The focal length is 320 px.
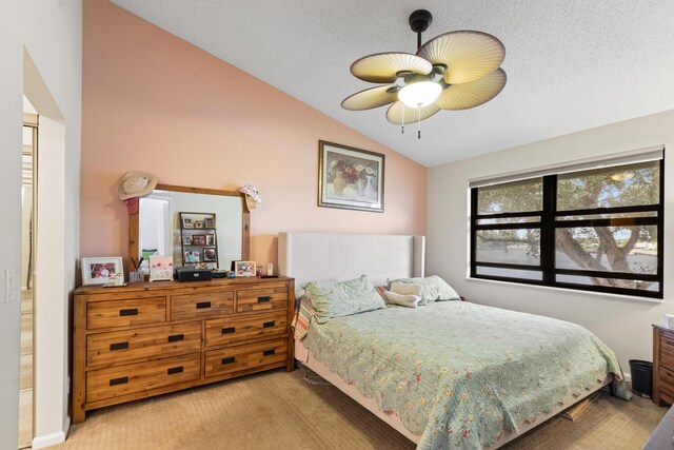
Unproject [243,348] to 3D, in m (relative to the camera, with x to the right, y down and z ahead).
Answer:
(-0.84, 1.11, 2.89)

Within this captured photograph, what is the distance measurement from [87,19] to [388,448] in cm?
402

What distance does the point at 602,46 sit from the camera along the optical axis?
221cm

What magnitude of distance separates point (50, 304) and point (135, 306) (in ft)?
1.65

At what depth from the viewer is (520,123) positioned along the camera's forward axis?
3.30 metres

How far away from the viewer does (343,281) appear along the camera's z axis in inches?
136

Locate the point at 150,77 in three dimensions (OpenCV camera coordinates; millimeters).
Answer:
(-1715, -1353, 2938)

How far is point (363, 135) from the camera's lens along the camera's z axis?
4.22 meters

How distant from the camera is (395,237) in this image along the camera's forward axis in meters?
4.30

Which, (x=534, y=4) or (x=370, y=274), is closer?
(x=534, y=4)

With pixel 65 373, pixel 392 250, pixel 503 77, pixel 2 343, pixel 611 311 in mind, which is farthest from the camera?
pixel 392 250

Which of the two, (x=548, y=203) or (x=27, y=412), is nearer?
(x=27, y=412)

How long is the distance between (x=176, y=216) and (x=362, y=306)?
197cm

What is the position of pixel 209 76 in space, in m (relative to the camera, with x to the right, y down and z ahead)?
(-1.28, -1.49, 3.21)

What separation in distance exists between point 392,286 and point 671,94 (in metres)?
2.96

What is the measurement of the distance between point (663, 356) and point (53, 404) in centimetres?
445

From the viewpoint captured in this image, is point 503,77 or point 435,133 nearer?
point 503,77

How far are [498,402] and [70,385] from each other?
2880mm

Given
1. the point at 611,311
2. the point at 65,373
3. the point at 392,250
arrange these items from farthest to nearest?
the point at 392,250 → the point at 611,311 → the point at 65,373

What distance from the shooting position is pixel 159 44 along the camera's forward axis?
2.99m

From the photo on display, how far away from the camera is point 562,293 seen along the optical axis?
11.2ft

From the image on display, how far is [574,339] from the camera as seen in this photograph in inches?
96.0

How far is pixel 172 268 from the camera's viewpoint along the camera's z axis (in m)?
2.83
